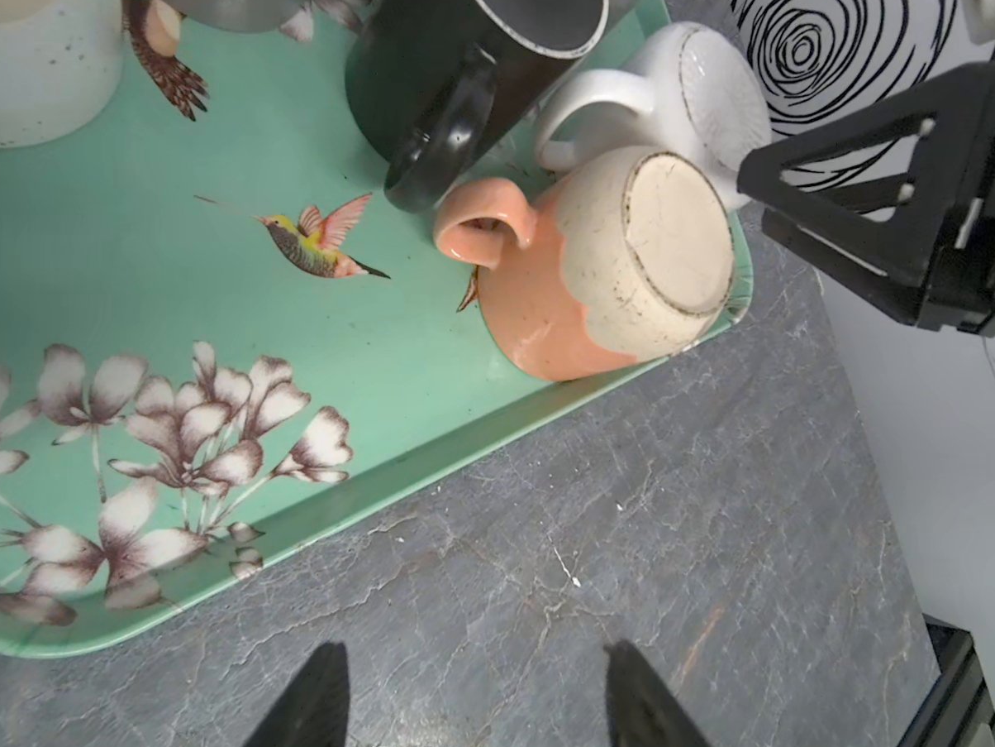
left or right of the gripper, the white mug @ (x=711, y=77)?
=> Hmm, right.
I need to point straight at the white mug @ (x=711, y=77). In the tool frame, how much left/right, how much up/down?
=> Aligning the claw with the white mug @ (x=711, y=77) in the gripper's frame takes 119 millimetres right and 77 millimetres up.
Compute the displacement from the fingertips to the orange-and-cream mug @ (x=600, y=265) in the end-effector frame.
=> 51 millimetres right, 18 millimetres up and 146 millimetres forward from the fingertips.
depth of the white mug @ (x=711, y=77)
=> The camera is 273 millimetres from the white mug @ (x=711, y=77).
